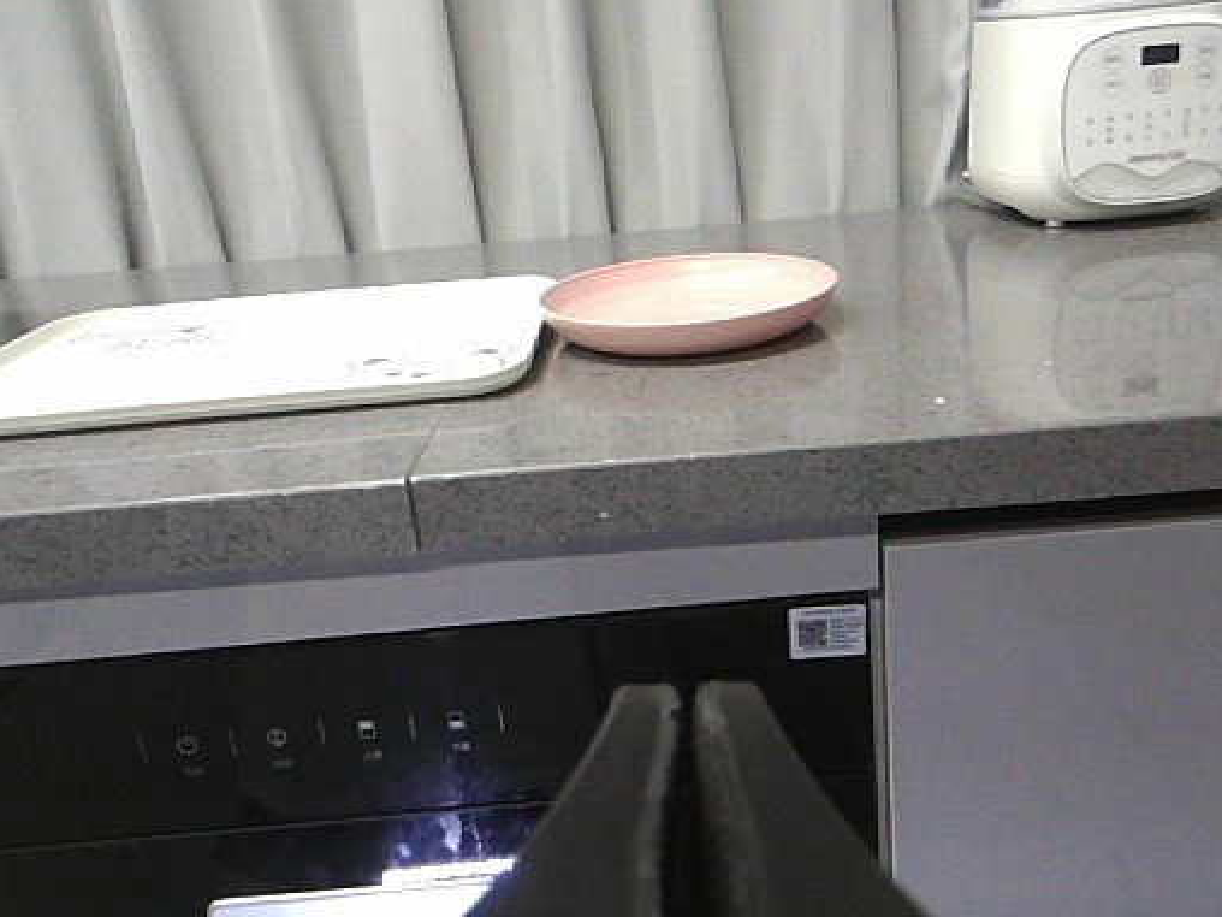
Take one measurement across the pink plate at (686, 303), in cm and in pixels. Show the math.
Actual span ~ 17.6 cm
Edges: (548, 318), (833, 289)
Apparent span = sqrt((833 - 548)**2 + (318 - 289)**2) = 286 px
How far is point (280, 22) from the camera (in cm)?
108.8
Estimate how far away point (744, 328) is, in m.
0.70
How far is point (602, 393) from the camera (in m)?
0.67
